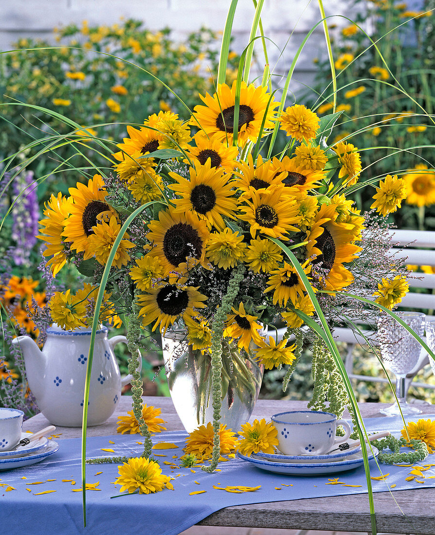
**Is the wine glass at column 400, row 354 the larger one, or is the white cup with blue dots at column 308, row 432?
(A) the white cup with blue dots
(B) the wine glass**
B

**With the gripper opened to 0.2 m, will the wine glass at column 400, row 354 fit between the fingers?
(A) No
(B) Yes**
B

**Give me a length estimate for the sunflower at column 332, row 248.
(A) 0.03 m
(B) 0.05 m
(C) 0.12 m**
C

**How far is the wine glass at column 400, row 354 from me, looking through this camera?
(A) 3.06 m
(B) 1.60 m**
B

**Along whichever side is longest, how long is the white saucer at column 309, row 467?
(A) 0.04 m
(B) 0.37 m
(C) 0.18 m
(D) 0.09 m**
C

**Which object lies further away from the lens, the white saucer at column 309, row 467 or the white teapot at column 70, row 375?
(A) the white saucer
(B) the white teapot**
B

